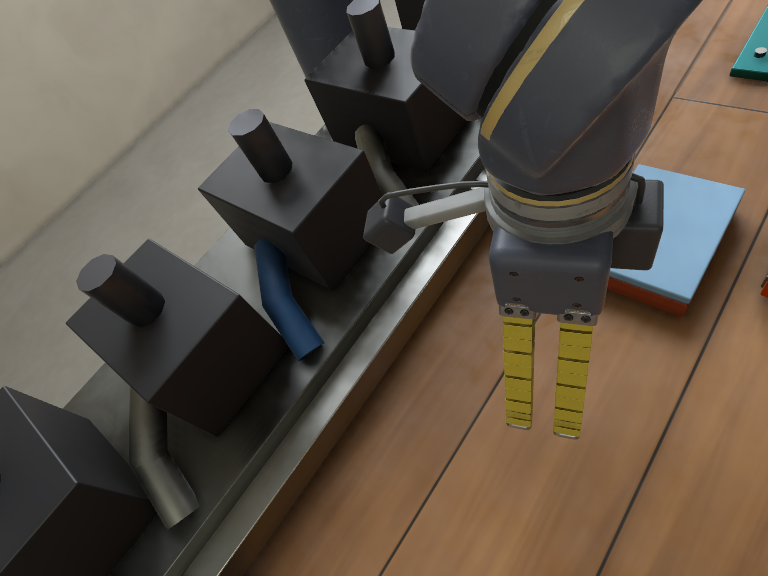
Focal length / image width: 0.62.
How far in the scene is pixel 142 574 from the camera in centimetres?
40.6

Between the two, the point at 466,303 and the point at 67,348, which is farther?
the point at 67,348

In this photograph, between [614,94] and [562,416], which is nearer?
[614,94]

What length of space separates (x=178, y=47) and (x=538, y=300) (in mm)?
2972

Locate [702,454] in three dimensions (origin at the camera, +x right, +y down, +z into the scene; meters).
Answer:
(0.257, 0.134, 0.389)

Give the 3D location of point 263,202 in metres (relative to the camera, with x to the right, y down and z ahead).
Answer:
(-0.116, -0.082, 0.462)

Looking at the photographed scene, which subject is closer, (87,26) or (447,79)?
(447,79)

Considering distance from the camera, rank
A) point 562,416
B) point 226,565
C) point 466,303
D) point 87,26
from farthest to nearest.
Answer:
point 87,26
point 466,303
point 226,565
point 562,416

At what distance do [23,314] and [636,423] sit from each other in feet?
8.137

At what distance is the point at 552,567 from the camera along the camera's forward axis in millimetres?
378

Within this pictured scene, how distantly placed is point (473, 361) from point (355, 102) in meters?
0.308

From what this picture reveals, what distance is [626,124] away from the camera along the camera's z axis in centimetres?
16.7

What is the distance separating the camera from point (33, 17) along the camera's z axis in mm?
2105

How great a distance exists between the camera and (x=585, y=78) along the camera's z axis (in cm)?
13.4

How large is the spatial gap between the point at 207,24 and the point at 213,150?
2.854ft

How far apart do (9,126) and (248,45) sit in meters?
1.328

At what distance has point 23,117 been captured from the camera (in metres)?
2.211

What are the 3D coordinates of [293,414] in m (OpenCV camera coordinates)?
(-0.086, 0.120, 0.457)

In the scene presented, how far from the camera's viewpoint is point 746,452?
38.2 centimetres

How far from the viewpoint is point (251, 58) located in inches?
109.09

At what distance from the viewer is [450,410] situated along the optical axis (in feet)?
1.533

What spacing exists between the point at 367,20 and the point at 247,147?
0.603ft

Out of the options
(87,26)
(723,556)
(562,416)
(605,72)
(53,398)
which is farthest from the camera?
(87,26)
